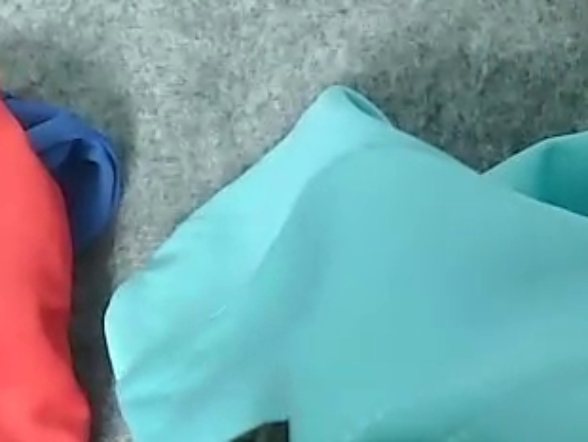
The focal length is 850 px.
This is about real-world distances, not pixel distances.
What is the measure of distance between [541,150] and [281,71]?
0.080m

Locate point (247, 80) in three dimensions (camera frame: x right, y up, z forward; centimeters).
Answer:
(-1.3, 4.0, 25.4)

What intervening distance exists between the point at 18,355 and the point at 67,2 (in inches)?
4.20

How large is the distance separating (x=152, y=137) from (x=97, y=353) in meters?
0.067

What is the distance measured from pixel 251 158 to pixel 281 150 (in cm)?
2.7

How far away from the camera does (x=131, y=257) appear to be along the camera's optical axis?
0.851 feet

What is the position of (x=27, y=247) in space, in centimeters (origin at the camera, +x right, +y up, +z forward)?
(-6.7, -0.7, 22.2)

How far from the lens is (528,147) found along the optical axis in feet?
0.782

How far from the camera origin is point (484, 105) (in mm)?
241

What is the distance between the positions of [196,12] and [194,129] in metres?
0.034

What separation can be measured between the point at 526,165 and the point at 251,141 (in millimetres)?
82

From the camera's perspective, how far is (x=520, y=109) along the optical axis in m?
0.239

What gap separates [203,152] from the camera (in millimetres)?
256

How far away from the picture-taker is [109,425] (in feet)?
0.849

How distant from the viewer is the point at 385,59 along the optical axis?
247mm

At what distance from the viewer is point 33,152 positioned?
220mm

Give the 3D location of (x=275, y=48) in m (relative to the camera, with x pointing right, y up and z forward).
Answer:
(-0.005, 0.049, 0.253)

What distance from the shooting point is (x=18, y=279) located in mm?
221
